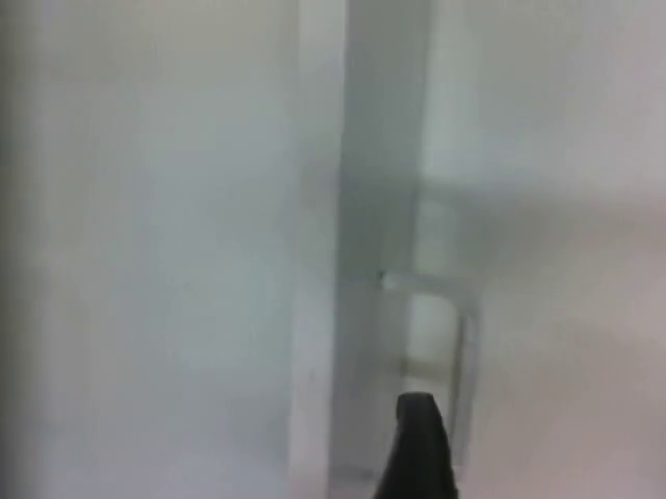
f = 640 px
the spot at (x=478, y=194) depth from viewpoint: 20.2 centimetres
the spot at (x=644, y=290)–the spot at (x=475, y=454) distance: 7.6 centimetres
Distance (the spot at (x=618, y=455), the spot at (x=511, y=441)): 3.1 centimetres
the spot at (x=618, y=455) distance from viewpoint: 19.3 centimetres
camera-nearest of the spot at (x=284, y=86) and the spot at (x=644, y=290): the spot at (x=644, y=290)
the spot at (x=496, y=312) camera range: 20.5 centimetres
